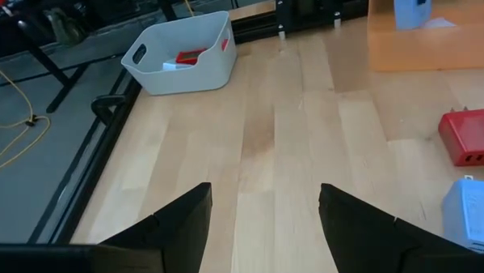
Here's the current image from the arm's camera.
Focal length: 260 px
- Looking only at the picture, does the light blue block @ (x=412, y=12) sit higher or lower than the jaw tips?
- In the picture, the light blue block @ (x=412, y=12) appears higher than the jaw tips.
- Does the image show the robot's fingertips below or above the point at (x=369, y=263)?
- The robot's fingertips appear above the point at (x=369, y=263) in the image.
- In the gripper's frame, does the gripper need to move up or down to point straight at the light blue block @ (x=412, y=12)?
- In the gripper frame, pointing straight at the light blue block @ (x=412, y=12) requires the gripper to move up.
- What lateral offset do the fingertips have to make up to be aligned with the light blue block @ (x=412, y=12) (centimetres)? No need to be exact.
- For the light blue block @ (x=412, y=12): 24 centimetres right.
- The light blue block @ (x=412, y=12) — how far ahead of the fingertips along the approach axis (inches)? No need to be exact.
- Approx. 13 inches.
